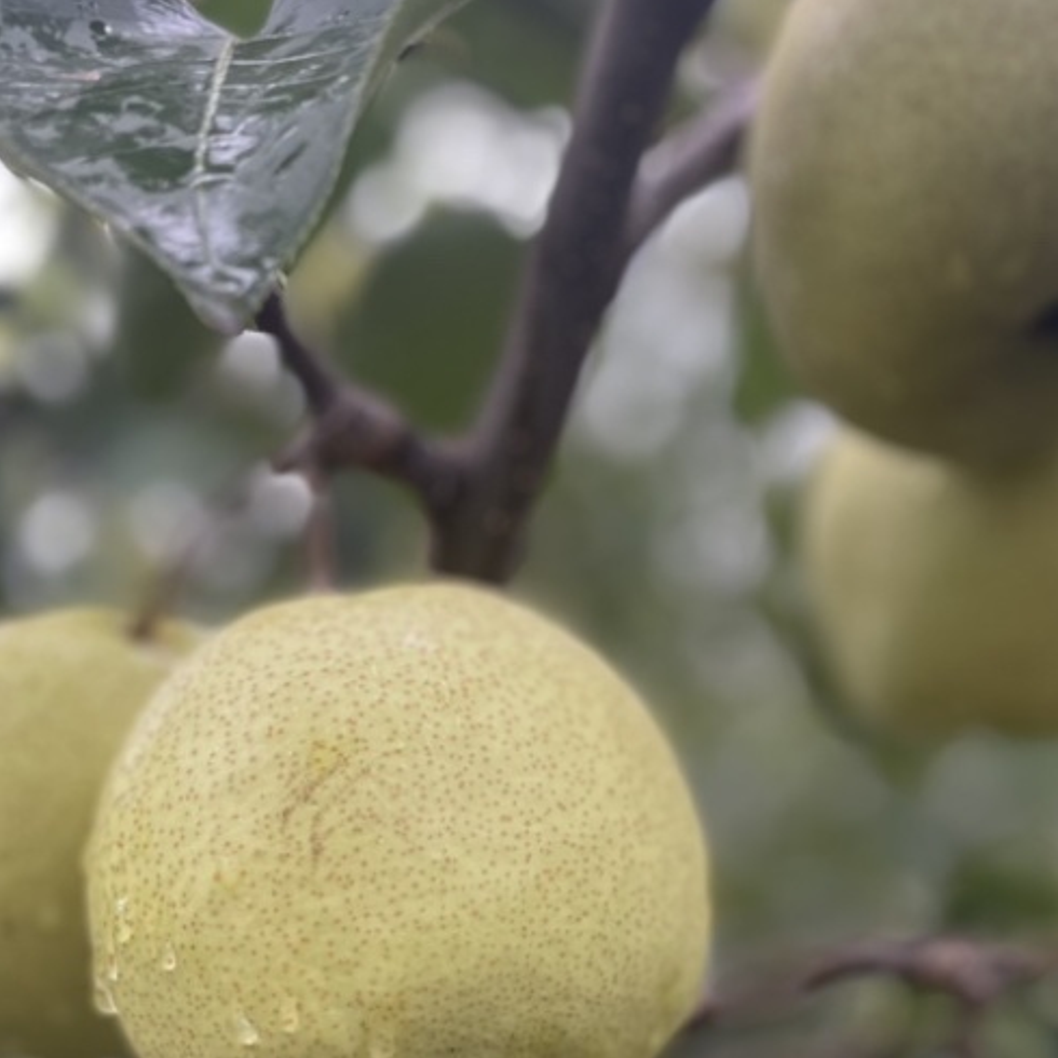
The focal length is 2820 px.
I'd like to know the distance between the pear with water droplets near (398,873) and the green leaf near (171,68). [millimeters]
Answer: ~108 mm
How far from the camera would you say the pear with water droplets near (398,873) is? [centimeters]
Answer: ~37.9 cm
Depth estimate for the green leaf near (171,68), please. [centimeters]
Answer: ~34.0 cm
